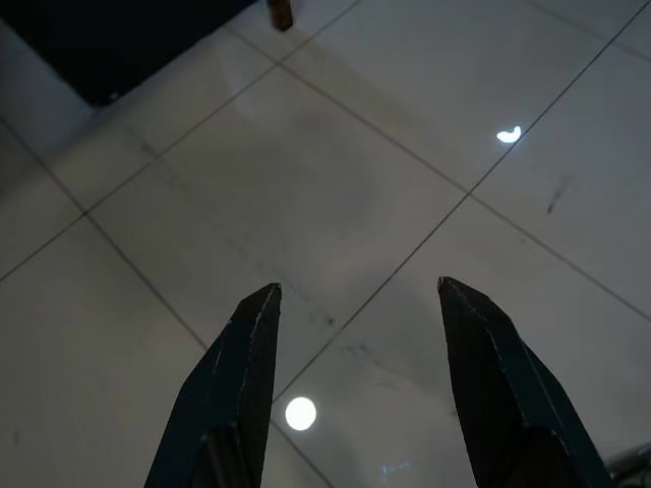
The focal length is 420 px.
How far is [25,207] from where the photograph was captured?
857 millimetres

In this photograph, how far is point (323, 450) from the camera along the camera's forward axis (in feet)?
2.048

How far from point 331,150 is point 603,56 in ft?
2.020

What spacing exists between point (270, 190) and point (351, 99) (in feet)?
0.907

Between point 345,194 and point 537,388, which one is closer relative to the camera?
point 537,388

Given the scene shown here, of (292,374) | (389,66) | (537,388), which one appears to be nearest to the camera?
(537,388)

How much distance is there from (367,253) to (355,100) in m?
0.356

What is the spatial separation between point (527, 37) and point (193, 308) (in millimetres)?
915

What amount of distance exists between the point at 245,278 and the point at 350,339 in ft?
0.728

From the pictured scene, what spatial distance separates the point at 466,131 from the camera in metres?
0.846

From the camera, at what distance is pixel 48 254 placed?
81.3cm

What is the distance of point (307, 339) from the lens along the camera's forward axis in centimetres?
69.9

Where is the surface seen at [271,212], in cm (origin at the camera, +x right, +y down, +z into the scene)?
(-11.2, -5.8, 80.7)

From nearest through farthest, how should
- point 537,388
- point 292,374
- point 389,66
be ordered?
point 537,388
point 292,374
point 389,66

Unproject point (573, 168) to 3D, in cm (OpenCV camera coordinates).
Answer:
(47.4, -14.4, 80.1)

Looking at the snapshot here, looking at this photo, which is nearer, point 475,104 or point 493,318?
point 493,318

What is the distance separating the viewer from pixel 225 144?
2.874 ft

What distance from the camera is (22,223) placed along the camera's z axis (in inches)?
33.22

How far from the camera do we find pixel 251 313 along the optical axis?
9.1 cm

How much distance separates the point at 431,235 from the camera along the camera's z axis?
769mm

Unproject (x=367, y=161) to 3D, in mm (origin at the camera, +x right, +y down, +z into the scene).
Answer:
(78, -164, 838)

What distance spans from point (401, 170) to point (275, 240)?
285 millimetres

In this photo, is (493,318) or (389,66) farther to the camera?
(389,66)
